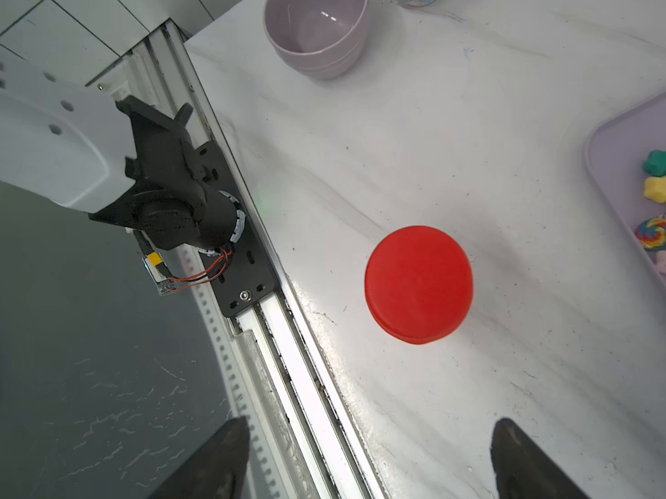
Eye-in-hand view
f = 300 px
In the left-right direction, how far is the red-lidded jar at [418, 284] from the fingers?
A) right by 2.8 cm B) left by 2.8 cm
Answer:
A) right by 2.8 cm
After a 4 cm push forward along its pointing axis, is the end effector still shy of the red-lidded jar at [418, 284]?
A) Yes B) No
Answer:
A) Yes
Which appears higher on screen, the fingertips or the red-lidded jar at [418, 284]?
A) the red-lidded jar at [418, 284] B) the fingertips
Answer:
A) the red-lidded jar at [418, 284]
